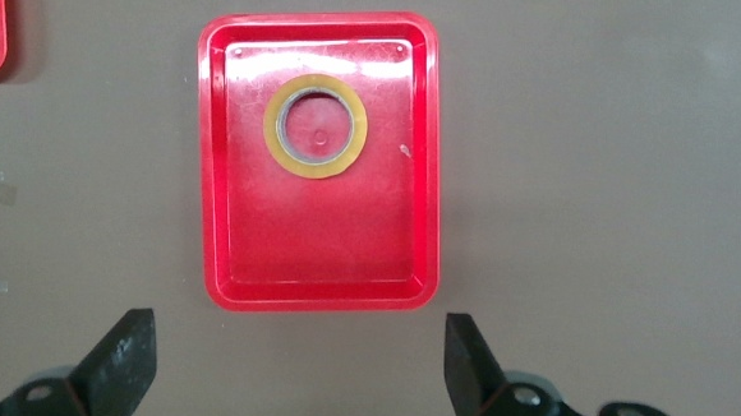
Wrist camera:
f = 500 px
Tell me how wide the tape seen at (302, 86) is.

11.6 cm

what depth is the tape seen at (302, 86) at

55.5 cm

